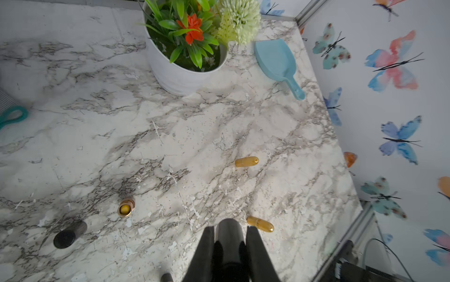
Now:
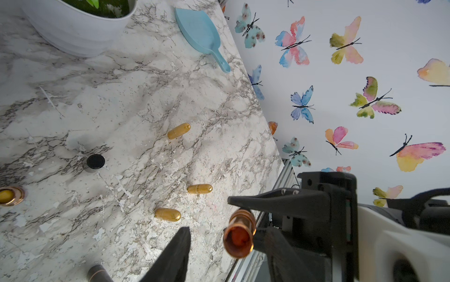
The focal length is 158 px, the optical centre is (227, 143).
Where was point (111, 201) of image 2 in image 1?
[184, 218]
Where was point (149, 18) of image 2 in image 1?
[232, 55]
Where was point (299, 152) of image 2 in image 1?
[387, 197]
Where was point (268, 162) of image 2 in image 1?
[340, 203]
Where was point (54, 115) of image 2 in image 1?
[158, 142]
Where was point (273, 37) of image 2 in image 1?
[362, 57]
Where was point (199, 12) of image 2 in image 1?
[277, 41]
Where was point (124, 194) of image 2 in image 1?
[194, 214]
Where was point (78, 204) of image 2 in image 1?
[162, 217]
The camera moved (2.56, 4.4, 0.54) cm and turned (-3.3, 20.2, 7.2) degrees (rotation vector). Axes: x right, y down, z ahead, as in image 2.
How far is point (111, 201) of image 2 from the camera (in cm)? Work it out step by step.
In image 1: (184, 218)
Lens distortion: small, but non-square pixels can throw off triangulation
Depth by eye ≈ 25.5 cm
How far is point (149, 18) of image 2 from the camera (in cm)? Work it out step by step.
In image 1: (232, 55)
Lens distortion: small, but non-square pixels can throw off triangulation
Depth by eye ≈ 37.2 cm
